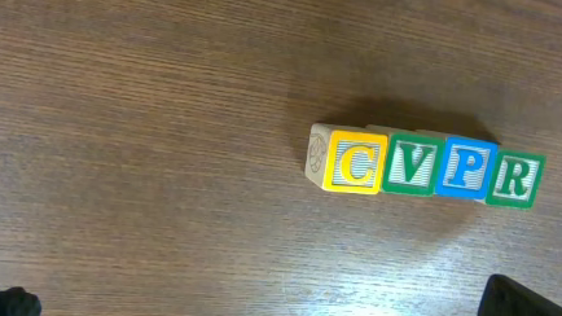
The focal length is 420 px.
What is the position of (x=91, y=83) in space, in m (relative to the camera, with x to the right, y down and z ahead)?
(-0.093, -0.036, 0.199)

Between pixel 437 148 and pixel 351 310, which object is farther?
pixel 351 310

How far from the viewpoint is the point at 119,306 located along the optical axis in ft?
0.730

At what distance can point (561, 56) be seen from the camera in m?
0.258

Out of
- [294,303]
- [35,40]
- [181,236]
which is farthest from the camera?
[294,303]

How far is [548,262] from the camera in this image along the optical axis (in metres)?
0.286

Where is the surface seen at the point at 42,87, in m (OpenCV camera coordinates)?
(-0.115, -0.034, 0.194)

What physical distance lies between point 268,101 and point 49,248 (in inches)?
5.40

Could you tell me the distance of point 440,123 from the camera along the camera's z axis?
24.8 cm

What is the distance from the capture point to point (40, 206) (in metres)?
0.203

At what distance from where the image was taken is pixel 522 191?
0.768ft

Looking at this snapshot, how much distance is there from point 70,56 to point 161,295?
13.4 cm

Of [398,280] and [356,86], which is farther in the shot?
[398,280]

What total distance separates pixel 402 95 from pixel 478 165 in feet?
0.176

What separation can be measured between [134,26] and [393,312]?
22.2 centimetres

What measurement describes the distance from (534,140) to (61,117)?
0.880 feet

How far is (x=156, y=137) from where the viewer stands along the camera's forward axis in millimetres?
211

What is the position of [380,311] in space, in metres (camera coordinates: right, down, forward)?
(0.060, 0.094, 0.262)

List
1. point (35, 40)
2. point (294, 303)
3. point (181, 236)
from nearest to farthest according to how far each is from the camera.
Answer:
1. point (35, 40)
2. point (181, 236)
3. point (294, 303)

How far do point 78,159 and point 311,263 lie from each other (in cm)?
14.0

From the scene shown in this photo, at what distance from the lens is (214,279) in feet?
0.763

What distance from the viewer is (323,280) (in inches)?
9.81

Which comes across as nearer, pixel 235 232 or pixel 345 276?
pixel 235 232
